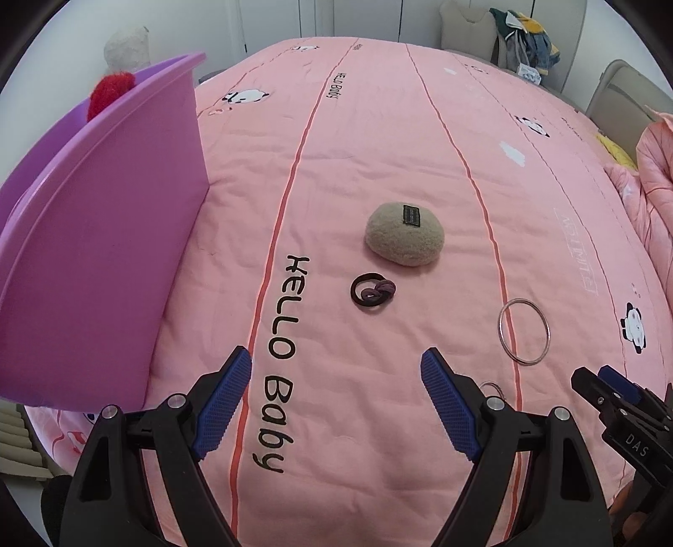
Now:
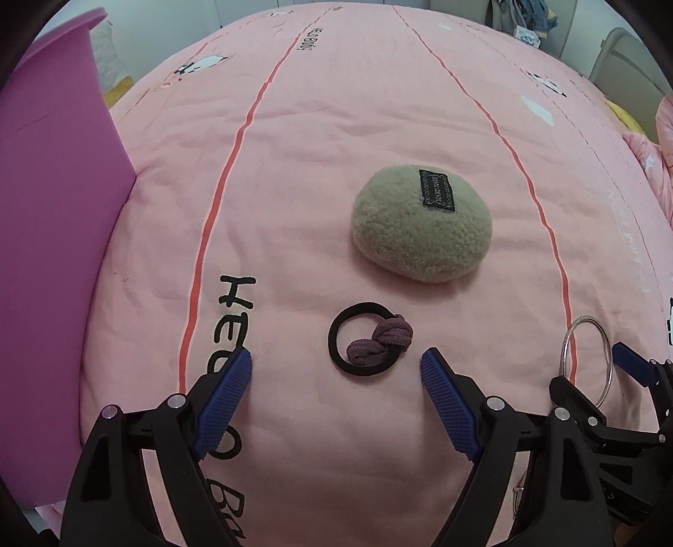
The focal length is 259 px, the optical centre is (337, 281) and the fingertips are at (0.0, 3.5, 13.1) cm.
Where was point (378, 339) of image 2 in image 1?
[377, 289]
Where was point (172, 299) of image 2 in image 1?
[252, 267]
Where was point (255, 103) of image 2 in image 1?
[301, 145]
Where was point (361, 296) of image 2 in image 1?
[369, 269]
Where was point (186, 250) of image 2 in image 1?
[262, 239]
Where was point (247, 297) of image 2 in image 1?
[304, 268]
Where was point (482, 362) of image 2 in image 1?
[437, 311]
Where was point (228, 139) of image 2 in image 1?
[285, 171]
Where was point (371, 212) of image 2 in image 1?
[376, 225]
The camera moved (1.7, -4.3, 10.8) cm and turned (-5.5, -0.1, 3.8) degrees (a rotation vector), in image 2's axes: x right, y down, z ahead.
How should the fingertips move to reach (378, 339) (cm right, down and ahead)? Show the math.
Same point in image 1: (377, 289)
Lens distortion: small
Without the rotation = (377, 289) rotated by (5.5, 0.1, -3.8) degrees = (377, 261)
Shift in y = 261 − 339 = -78 px
Pixels from centre = 261 − 281 = -20 px
Depth = (focal length × move down − pixels from centre × move ahead) / shift = (259 × (-4.3) − (-20) × 10.8) / (-78) = (-1113.7 − (-216)) / (-78) = -897.7 / (-78) = 11.5 cm
Right of the camera = (x − centre x) × depth / focal length = (378 − 337) × 11.5 / 259 = 1.8 cm
Down from the camera = (y − centre y) × depth / focal length = (339 − 281) × 11.5 / 259 = 2.6 cm
Offset = (right, down, depth) − fingertips = (1.8, 2.6, 11.5) − (0.0, 3.5, 13.1) = (1.8, -0.9, -1.6) cm
Between the fingers? maybe
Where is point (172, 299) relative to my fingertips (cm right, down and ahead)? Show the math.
Same point in image 1: (252, 267)
Lens distortion: too large to triangulate
Depth ≈ 13.2 cm
Right of the camera ≈ -9.8 cm
Down from the camera ≈ 1.1 cm
Offset = (right, down, depth) − fingertips = (-9.8, 1.1, 13.2) − (0.0, 3.5, 13.1) = (-9.8, -2.4, 0.1) cm
Between the fingers? no
